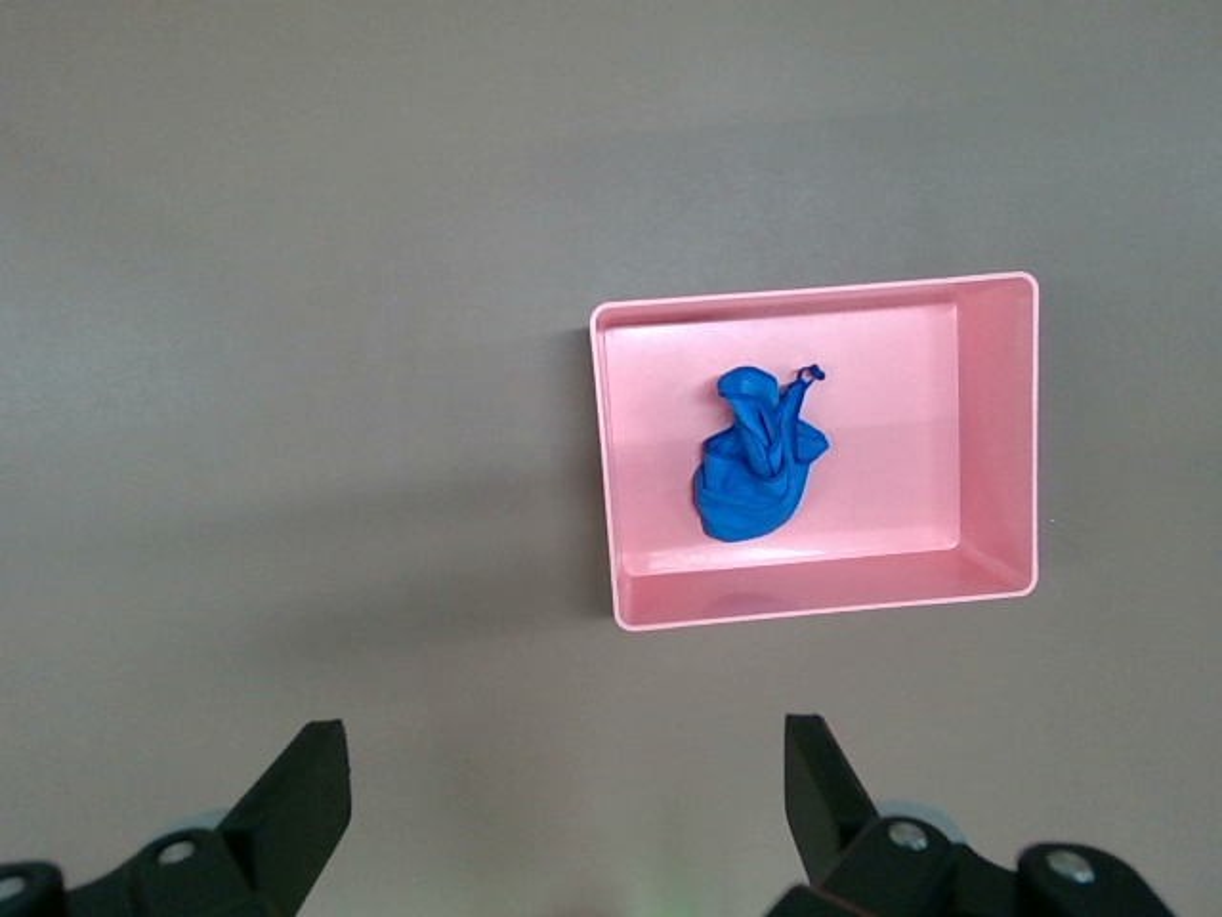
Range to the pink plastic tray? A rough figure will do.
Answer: 64 cm
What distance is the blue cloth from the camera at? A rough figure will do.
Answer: 60 cm
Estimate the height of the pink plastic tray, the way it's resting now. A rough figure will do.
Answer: 8 cm
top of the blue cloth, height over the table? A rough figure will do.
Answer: 5 cm
